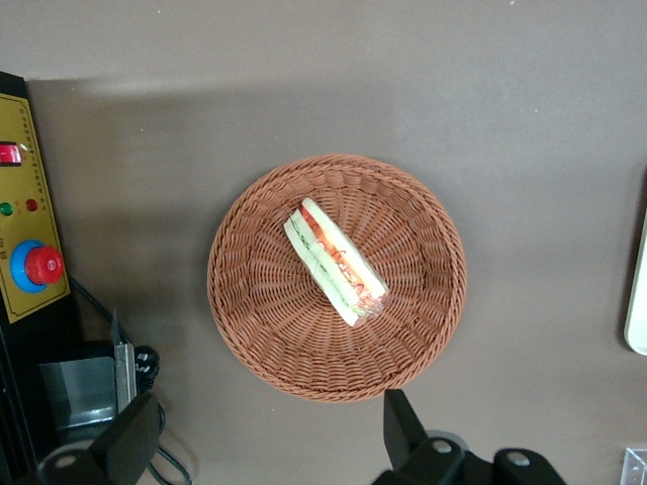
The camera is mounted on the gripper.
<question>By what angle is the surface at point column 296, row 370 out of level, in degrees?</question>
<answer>55</answer>
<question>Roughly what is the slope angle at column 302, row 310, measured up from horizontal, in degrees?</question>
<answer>2</answer>
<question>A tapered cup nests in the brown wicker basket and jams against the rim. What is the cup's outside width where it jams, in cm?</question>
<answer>27</answer>
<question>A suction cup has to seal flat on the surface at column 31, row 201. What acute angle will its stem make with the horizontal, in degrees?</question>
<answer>3</answer>
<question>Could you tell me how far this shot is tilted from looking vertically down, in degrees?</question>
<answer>11</answer>
